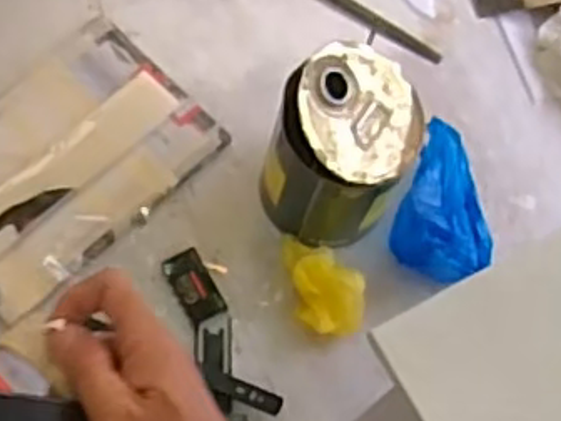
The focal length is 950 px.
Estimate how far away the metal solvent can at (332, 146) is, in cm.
110.0
